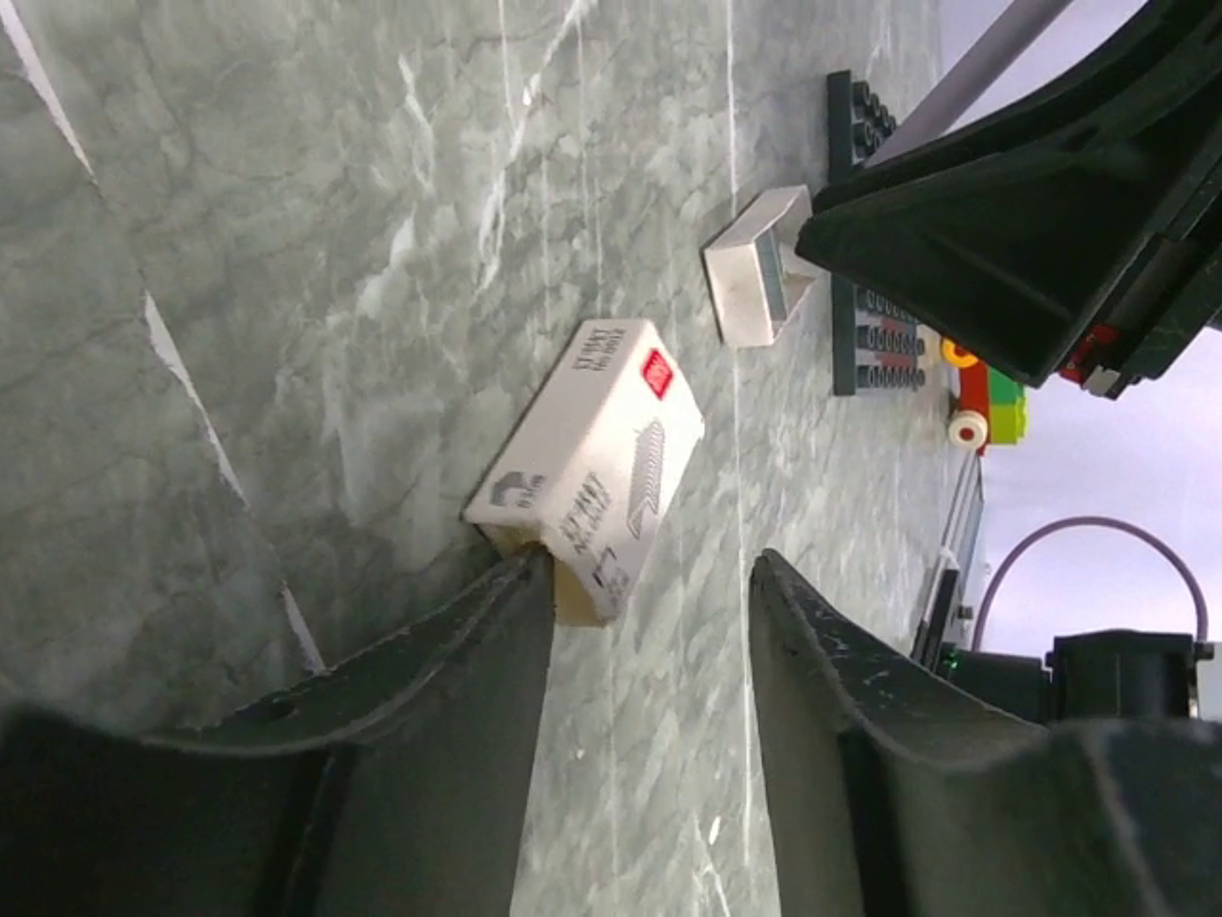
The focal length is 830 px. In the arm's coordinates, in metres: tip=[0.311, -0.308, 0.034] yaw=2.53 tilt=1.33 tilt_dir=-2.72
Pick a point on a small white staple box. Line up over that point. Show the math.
Small white staple box: at (581, 482)
Spot straight below the gripper: (622, 559)
Offset right in the picture ≈ -0.014 m
Offset up in the picture ≈ 0.013 m
Picture right, in the arm's axes = (cos(yaw), sin(yaw)) = (cos(2.53), sin(2.53)) = (-0.819, 0.574)
Picture up, in the arm's axes = (-sin(yaw), cos(yaw)) = (-0.574, -0.819)
Move = offset right · picture right + offset up · picture up = -0.014 · (-0.819, 0.574) + 0.013 · (-0.574, -0.819) = (0.004, -0.019) m
Target = tip + move = (0.311, -0.308) + (0.004, -0.019) = (0.315, -0.327) m
Distance to move = √(0.004² + (-0.019)²) = 0.019 m
Lined up to begin with (within 0.02 m)? 0.019 < 0.02, so yes
